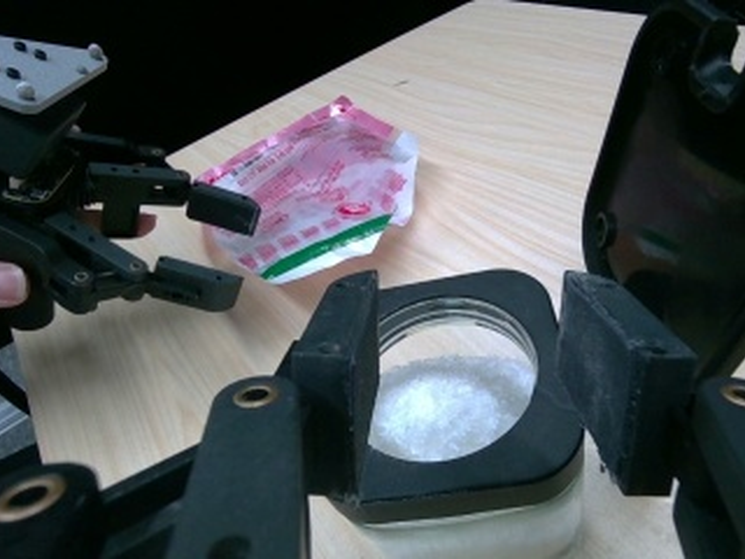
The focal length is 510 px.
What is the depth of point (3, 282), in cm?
21.5
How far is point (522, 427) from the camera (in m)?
0.128
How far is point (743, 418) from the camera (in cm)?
6.4
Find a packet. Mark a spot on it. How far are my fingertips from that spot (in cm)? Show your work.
Where the fingertips would meet: pixel (467, 308), depth ≈ 11.2 cm
Packet: pixel (327, 173), depth ≈ 34.5 cm
Ahead = object depth - fingertip depth = 34.5 - 11.2 = 23.3 cm
Right of the fingertips ≈ -7.7 cm
Down from the fingertips ≈ -7.8 cm
Total distance = √(ahead² + right² + down²) = √(23.3² + (-7.7)² + (-7.8)²) = 25.7 cm
